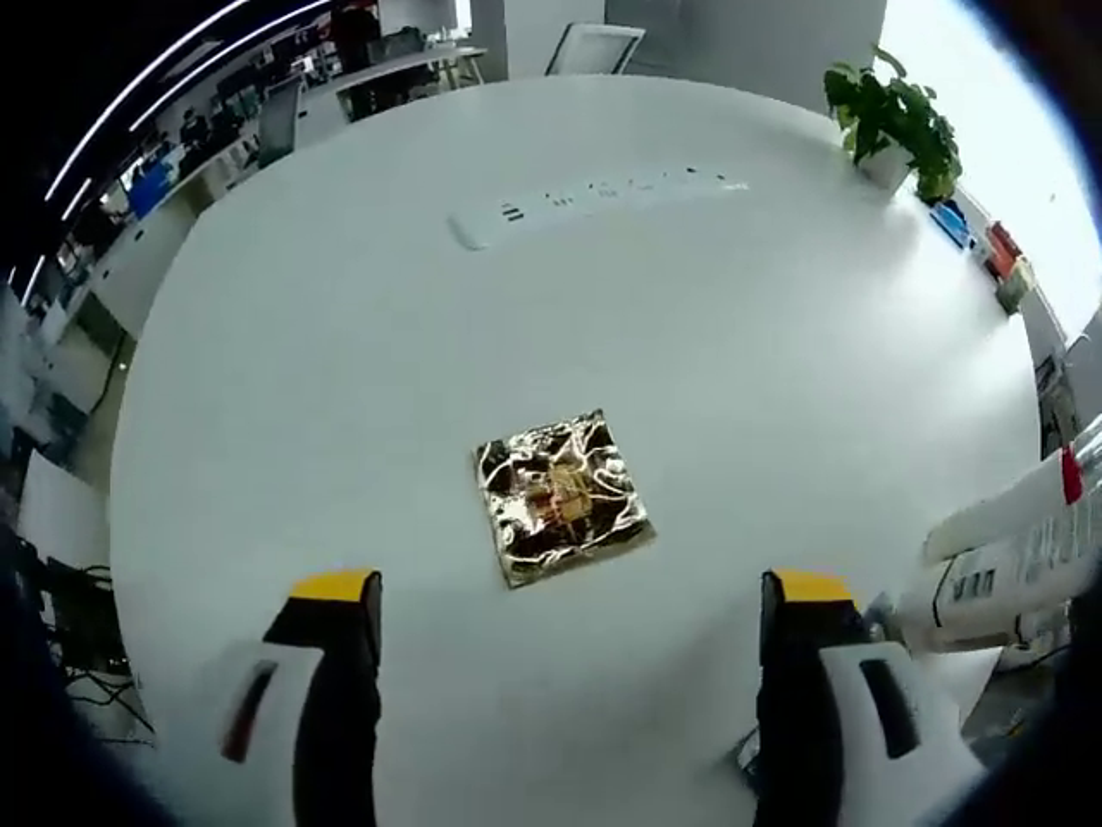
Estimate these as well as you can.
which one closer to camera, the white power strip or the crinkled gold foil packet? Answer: the crinkled gold foil packet
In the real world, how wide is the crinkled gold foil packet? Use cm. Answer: 6.5 centimetres
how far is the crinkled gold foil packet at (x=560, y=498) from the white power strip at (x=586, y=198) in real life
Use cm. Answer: 24.1 centimetres
